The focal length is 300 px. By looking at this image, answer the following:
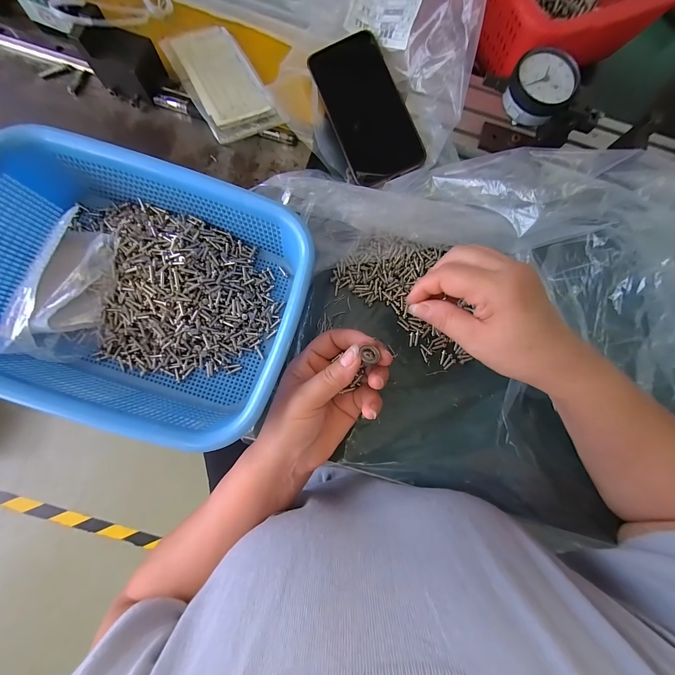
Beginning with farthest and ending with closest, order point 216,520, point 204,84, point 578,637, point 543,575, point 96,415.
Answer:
1. point 204,84
2. point 216,520
3. point 96,415
4. point 543,575
5. point 578,637

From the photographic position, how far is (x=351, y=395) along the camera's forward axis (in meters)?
0.27

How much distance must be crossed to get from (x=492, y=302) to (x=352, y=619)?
207 mm

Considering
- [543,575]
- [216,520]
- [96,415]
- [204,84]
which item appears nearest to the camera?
[543,575]

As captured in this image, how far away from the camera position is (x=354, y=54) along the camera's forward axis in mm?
317

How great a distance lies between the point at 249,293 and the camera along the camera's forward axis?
0.29 meters

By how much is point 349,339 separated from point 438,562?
164 mm

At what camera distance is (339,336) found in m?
0.26

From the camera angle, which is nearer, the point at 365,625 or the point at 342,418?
the point at 365,625

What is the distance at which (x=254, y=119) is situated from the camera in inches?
11.59

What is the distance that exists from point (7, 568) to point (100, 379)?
133.7 cm

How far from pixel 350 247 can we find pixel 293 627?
30.0cm

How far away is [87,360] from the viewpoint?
0.927ft

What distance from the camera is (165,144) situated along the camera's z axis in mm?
304

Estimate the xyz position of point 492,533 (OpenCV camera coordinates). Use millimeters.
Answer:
(107, 136, 204)

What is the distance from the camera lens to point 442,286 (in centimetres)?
22.4

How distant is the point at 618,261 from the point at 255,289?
323 millimetres

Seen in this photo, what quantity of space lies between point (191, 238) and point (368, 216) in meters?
0.17

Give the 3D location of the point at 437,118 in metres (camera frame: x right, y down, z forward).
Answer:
(0.105, -0.229, 0.309)

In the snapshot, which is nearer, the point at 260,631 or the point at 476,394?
the point at 260,631

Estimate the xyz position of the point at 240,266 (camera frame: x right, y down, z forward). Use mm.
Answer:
(-97, -70, 294)

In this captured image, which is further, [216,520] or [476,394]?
[476,394]

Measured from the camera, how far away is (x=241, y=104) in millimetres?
294
